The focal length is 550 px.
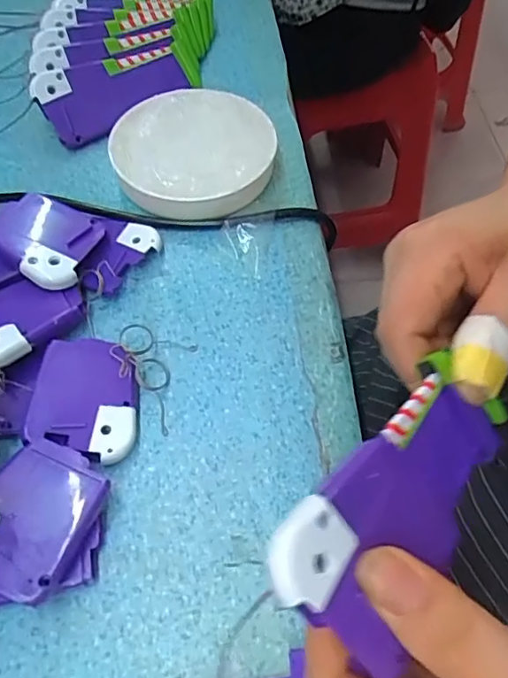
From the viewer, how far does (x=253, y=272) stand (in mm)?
328

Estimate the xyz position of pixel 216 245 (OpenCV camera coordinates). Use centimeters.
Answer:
(-2.3, -5.7, 33.5)

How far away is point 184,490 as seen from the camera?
0.27 m

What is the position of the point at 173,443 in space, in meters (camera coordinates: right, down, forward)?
(-0.040, 0.052, 0.280)

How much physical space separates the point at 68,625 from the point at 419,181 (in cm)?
99.4

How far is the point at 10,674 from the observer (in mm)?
233

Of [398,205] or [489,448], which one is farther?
[398,205]

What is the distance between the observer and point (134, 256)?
12.64 inches

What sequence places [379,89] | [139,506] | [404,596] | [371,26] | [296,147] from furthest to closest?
1. [379,89]
2. [371,26]
3. [296,147]
4. [139,506]
5. [404,596]

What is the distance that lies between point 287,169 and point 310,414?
0.581 feet

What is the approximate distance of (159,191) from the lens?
0.33m

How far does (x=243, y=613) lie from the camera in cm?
24.2

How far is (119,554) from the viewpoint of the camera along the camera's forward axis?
25.5 cm

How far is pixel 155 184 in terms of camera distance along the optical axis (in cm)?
32.7

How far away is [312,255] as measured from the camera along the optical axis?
33.7 cm

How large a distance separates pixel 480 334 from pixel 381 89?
2.455ft

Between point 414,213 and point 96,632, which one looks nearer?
point 96,632

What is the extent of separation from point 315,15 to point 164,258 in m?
0.53

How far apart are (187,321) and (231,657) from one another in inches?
6.39

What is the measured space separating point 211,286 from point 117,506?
0.13m

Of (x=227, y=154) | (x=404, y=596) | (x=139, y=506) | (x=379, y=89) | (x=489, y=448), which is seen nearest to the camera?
(x=404, y=596)

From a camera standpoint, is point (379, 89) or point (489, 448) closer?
point (489, 448)

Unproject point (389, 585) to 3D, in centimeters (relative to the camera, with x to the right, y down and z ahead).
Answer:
(3.9, 7.0, 16.3)
